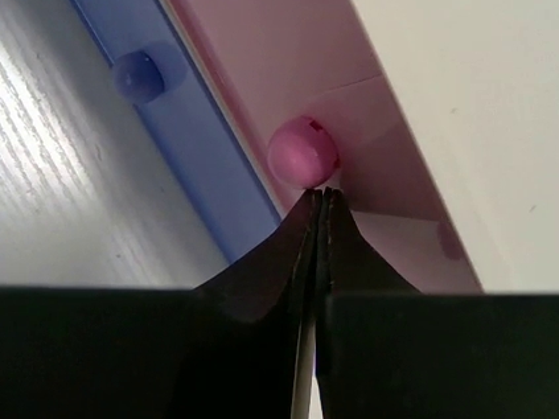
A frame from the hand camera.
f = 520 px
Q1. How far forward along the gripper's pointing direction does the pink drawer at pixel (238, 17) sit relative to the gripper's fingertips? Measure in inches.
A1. Approximately 0.9 in

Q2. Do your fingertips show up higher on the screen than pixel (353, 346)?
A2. Yes

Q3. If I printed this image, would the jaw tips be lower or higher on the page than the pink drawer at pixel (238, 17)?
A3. Lower

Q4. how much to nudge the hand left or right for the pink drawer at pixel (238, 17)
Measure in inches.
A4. Left: 0.8 in

